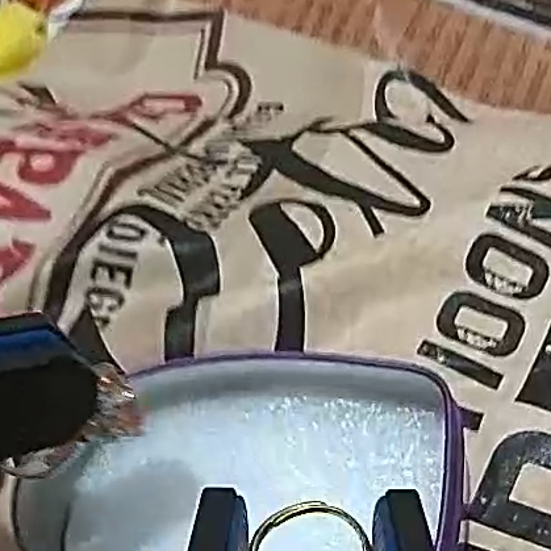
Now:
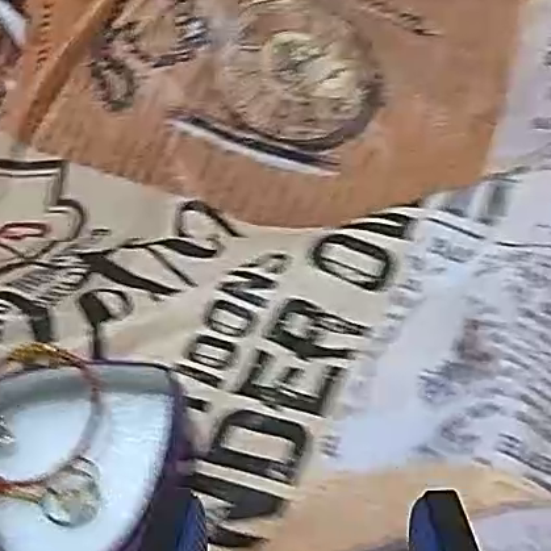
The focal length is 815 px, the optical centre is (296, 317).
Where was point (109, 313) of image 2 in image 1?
[307, 244]
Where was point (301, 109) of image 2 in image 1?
out of view
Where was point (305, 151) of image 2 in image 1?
[544, 11]
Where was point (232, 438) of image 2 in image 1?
[523, 483]
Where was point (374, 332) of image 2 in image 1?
out of view
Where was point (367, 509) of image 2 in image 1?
out of view
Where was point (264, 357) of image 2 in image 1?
out of view
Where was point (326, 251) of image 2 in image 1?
out of view
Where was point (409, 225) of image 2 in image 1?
out of view
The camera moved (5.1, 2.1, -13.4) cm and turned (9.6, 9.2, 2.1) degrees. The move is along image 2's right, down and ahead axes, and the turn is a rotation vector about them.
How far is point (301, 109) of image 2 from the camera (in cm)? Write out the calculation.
Same point in image 1: out of view, so can't triangulate
Estimated depth ~ 56.5 cm
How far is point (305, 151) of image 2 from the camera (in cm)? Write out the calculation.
Same point in image 1: (544, 11)
Lens distortion: too large to triangulate
Estimated depth ~ 55.4 cm
